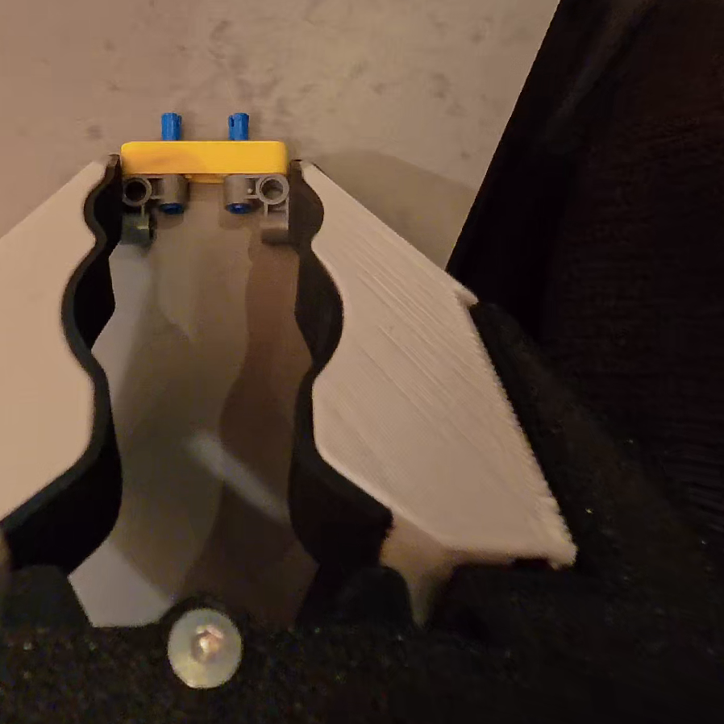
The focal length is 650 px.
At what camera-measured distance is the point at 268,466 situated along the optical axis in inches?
5.83

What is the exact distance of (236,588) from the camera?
5.71 inches

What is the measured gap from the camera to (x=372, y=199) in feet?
0.518

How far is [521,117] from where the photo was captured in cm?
23.4

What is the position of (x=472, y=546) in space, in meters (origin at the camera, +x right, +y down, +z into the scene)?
(0.010, 0.017, 0.072)

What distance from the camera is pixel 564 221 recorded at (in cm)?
22.4

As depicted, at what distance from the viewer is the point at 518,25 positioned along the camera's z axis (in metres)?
0.171

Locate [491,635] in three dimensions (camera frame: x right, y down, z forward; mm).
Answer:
(10, 23, 67)

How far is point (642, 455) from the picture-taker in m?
0.190

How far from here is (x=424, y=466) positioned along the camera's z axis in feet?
0.255

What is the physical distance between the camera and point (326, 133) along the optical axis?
0.512 feet

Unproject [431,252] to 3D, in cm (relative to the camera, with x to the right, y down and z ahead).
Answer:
(1.5, -2.8, 16.0)
